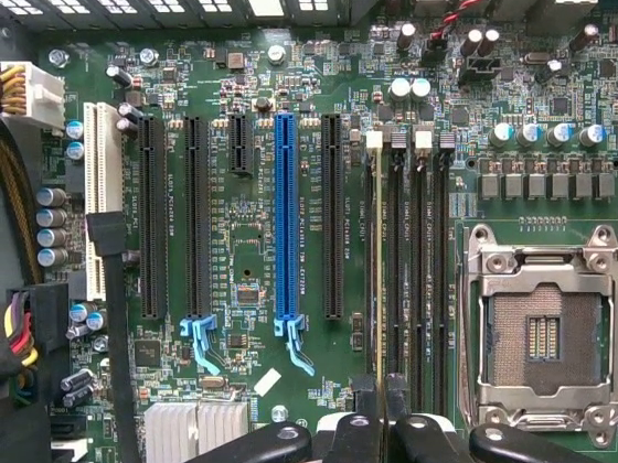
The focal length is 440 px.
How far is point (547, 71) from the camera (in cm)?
18.8
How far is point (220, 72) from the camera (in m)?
0.198
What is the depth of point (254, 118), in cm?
19.8
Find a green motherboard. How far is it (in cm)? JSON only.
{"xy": [254, 373], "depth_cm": 20.1}
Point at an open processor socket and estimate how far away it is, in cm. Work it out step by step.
Location: (547, 338)
Endpoints: (544, 247), (544, 430)
Apparent size = 430 - 247 = 183 px
Real size ≈ 8.3 cm
Distance from the camera = focal length * real size / apparent size = 440 * 8.3 / 183 = 20.0 cm
